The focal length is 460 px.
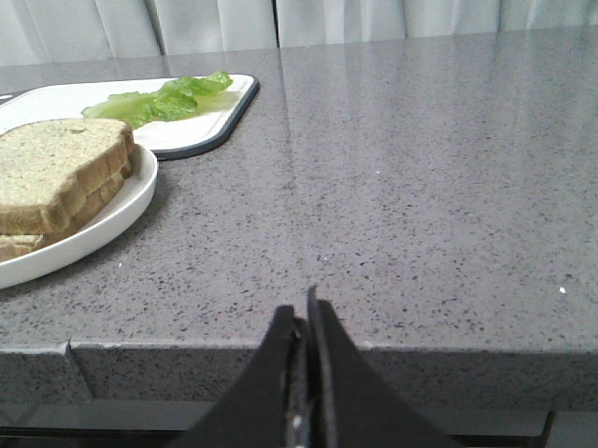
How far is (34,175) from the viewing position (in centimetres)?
28.0

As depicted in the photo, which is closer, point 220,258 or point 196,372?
point 196,372

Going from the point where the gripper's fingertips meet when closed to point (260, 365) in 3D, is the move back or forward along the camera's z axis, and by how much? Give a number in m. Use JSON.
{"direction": "back", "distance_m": 0.033}

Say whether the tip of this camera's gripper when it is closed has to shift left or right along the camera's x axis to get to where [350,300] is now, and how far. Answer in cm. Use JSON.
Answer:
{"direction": "right", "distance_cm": 2.3}

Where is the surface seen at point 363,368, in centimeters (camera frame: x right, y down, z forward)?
(1.2, 2.8, 8.3)

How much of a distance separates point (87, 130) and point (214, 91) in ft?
0.523

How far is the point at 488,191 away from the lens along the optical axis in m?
0.296

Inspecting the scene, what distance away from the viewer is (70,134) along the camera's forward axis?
338 millimetres

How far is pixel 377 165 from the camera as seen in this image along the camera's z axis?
13.49 inches

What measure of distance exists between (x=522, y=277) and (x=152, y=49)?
2.382 ft

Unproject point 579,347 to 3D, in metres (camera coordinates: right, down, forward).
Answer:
(0.113, 0.054, 0.185)

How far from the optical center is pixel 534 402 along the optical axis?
0.643 ft

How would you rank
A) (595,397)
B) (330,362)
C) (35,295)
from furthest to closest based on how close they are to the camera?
(35,295), (595,397), (330,362)

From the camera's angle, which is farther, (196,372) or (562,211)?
(562,211)

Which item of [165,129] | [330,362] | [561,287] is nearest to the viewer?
[330,362]

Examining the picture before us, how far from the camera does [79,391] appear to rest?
21.9 centimetres

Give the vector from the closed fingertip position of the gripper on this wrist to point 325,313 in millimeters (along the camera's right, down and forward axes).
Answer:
(4, -9, -9)

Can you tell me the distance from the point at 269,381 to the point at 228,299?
152 millimetres

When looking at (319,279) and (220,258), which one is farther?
(220,258)

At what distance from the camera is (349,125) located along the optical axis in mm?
422

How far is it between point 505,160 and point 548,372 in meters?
0.183

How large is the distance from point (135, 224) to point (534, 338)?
0.761 feet

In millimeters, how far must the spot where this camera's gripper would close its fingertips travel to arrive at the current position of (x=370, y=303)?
105

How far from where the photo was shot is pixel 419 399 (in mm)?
201

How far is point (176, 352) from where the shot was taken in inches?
8.04

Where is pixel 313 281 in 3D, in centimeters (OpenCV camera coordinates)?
(0.9, 3.5, 23.3)

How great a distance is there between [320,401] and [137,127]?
41.6 cm
